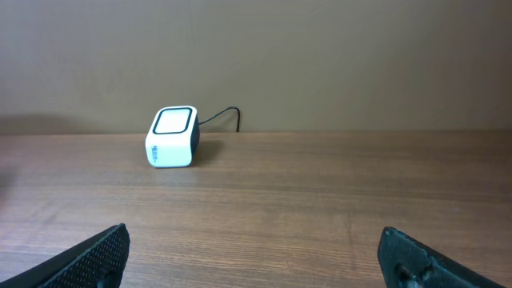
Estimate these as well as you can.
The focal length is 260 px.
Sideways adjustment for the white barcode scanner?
left 16 cm
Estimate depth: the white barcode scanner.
49 cm
